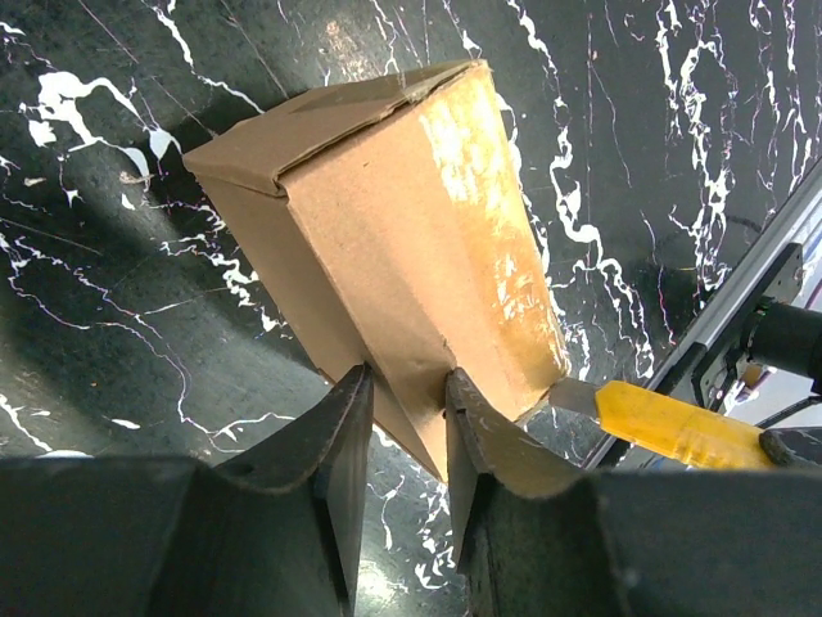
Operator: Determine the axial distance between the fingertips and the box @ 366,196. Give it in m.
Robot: 0.011 m ahead.
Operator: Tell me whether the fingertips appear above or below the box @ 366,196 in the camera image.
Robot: In the camera image, the fingertips are below the box @ 366,196.
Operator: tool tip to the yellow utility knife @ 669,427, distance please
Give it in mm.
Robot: About 80 mm straight-line.
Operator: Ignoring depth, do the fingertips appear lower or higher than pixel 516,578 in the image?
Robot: The fingertips are higher in the image.
